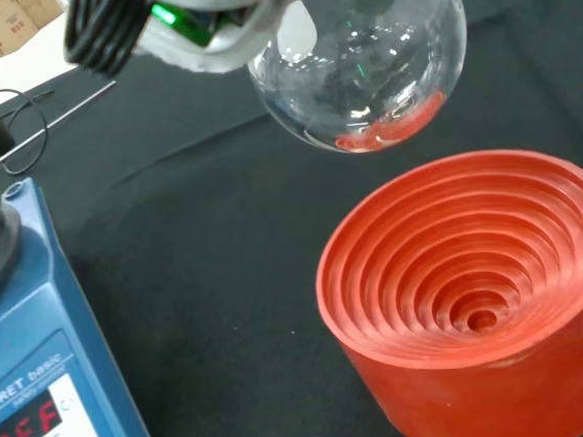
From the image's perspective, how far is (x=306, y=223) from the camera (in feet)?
1.10

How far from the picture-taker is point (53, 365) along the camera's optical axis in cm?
24.6

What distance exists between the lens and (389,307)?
0.747 ft

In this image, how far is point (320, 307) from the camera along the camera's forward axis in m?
0.21

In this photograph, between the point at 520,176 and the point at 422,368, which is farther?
the point at 520,176

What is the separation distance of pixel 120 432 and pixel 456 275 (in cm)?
13.5

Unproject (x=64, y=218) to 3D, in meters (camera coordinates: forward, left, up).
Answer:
(0.473, 0.169, 0.000)

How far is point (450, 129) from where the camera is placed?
34.1 cm

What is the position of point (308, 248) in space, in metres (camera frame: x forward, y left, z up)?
(0.319, -0.009, -0.015)

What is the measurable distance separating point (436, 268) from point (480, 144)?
107 millimetres

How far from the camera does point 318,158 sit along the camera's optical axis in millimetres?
379

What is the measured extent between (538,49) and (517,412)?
0.25 m

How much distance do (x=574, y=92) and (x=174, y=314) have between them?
0.23 m

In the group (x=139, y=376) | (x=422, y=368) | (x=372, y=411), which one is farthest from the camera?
(x=139, y=376)

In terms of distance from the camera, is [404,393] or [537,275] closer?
[404,393]

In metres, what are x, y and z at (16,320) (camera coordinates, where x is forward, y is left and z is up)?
(0.263, 0.114, -0.042)

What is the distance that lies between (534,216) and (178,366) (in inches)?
6.77

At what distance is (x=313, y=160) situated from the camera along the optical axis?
380mm

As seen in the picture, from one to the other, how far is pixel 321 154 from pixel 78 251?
178mm

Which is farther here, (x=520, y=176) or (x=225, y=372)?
(x=225, y=372)

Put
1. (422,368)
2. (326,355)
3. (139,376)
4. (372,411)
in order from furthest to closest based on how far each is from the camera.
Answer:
(139,376), (326,355), (372,411), (422,368)

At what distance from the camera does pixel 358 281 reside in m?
0.23

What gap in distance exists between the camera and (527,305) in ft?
0.70
